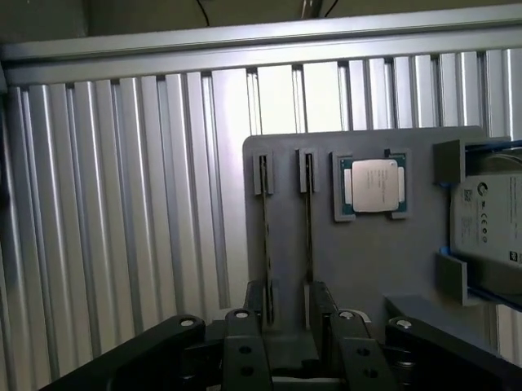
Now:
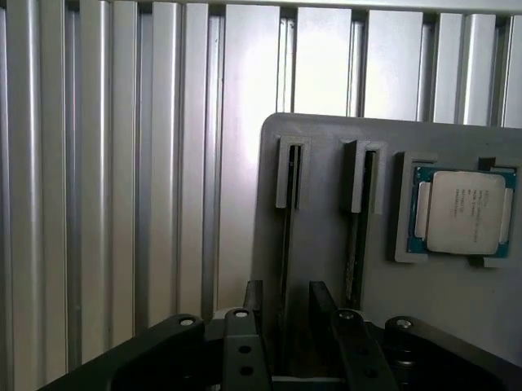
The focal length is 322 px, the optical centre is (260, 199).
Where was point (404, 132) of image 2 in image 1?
[333, 138]
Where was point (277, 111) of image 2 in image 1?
[251, 134]
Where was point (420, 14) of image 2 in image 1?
[335, 62]
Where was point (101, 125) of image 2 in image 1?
[140, 156]
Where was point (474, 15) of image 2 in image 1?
[370, 60]
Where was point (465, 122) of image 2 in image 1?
[374, 127]
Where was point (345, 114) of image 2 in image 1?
[295, 131]
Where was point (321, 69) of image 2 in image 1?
[276, 104]
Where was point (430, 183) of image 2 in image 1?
[350, 169]
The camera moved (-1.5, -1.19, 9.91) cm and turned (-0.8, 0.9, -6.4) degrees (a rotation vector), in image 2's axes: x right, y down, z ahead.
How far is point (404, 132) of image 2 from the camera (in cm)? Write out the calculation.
Match in image 1: (333, 138)
Lens distortion: small
Corrected for the turn = (333, 138) rotated by (0.8, -0.9, 6.4) degrees = (334, 142)
Parallax in x = 334 - 404 = -70 px
Pixels from centre = 334 - 260 = 74 px
Depth = (focal length * move right - pixels from centre * move ahead) / parallax = (322 * (-1.5) - 74 * 9.91) / (-70) = (-483 - 733.34) / (-70) = -1216.34 / (-70) = 17.4 cm
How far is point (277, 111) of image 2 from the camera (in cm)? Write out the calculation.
Match in image 1: (251, 134)
Lens distortion: small
Corrected for the turn = (251, 134) rotated by (0.8, -0.9, 6.4) degrees = (253, 128)
Parallax in x = 253 - 277 = -24 px
Pixels from centre = 253 - 260 = -7 px
Depth = (focal length * move right - pixels from centre * move ahead) / parallax = (322 * (-1.5) - (-7) * 9.91) / (-24) = (-483 - (-69.37)) / (-24) = -413.63 / (-24) = 17.2 cm
